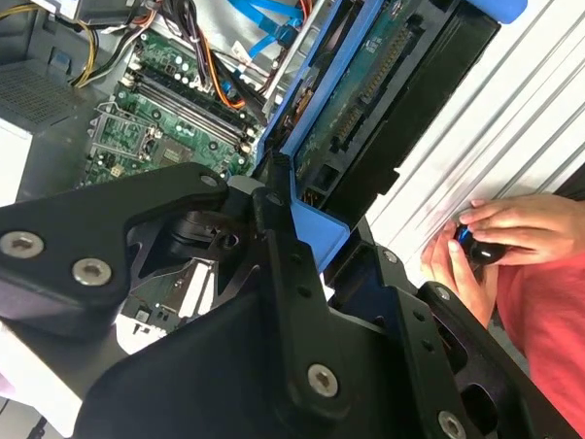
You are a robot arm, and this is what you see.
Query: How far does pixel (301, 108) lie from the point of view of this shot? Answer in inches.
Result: 7.1 inches
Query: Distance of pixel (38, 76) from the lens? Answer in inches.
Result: 15.7 inches
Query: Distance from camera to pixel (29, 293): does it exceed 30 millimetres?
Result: Yep
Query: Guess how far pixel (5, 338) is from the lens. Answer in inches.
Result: 2.6 inches
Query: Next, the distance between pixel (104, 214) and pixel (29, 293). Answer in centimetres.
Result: 2.5 centimetres
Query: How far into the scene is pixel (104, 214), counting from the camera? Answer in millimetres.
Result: 82 millimetres
